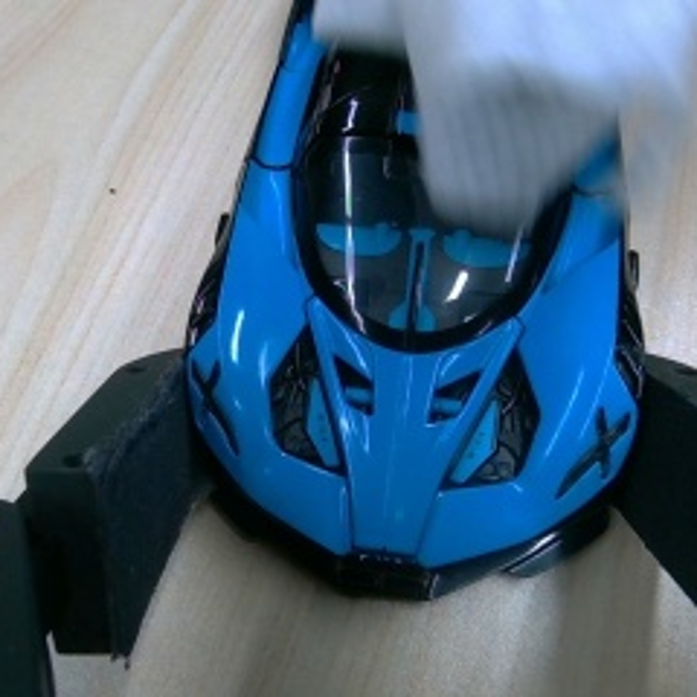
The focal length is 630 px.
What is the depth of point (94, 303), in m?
0.12
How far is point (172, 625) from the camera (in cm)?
9.9
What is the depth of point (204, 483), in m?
0.10
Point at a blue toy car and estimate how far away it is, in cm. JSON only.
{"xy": [416, 355], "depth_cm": 8.0}
